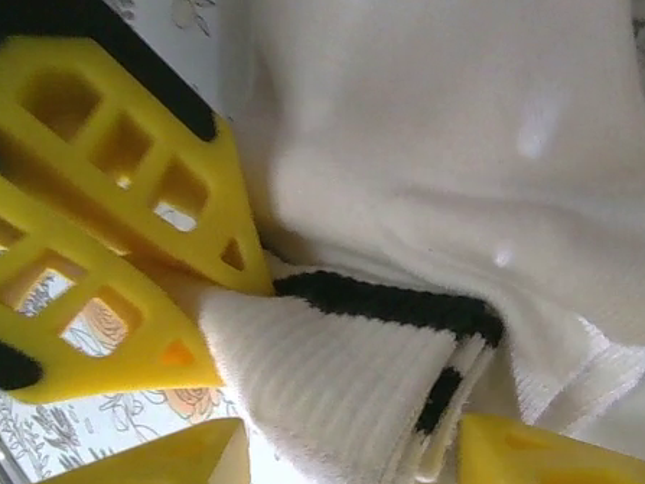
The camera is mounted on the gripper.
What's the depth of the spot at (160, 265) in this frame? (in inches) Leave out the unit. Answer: 4.0
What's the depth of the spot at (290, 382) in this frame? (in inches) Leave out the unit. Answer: 3.5
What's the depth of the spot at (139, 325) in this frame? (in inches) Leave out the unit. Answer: 3.8
